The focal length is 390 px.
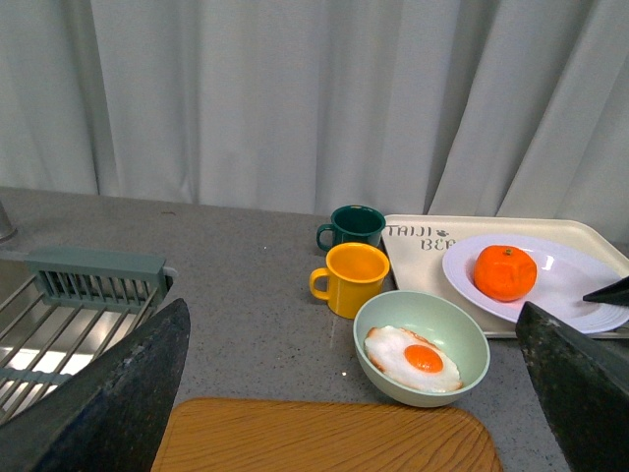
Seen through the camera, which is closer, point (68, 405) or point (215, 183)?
point (68, 405)

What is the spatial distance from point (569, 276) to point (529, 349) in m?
0.588

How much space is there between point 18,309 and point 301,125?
477 mm

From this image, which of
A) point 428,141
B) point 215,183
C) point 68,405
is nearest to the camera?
point 68,405

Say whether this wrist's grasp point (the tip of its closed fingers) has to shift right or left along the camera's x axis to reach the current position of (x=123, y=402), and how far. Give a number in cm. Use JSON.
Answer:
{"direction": "left", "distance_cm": 4.5}

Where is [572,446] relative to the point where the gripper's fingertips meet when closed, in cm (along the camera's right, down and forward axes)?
(4.3, 2.4, -2.1)

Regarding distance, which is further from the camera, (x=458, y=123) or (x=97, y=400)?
(x=458, y=123)

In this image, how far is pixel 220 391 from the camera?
1.273 ft

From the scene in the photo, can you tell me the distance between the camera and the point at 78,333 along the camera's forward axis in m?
0.505

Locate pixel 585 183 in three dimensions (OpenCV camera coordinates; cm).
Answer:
(44.8, -9.6, 64.1)

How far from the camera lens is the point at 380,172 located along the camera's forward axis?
64.0 centimetres

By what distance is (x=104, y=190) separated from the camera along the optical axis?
28.42 inches

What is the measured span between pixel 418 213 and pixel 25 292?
24.29 inches

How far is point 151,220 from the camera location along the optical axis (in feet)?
2.145

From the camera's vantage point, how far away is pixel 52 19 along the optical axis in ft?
1.820

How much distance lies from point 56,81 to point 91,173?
161 millimetres

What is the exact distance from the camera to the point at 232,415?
35.6cm

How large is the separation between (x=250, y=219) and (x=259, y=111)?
17.9 cm

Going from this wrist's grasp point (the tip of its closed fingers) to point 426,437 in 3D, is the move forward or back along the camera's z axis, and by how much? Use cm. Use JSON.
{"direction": "forward", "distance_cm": 24.6}

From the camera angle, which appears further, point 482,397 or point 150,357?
point 482,397

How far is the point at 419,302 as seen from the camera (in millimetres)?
445

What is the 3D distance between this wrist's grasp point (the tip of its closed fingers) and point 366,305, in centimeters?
33.1

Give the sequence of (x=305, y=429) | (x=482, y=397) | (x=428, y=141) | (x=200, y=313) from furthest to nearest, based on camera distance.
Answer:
(x=428, y=141)
(x=200, y=313)
(x=482, y=397)
(x=305, y=429)

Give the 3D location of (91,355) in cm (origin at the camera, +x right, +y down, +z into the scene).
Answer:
(-26.8, 13.7, 46.9)

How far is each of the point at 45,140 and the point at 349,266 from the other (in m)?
0.561

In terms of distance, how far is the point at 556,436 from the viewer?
85mm

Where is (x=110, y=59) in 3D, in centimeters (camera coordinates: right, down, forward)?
(-29.3, -26.3, 56.0)
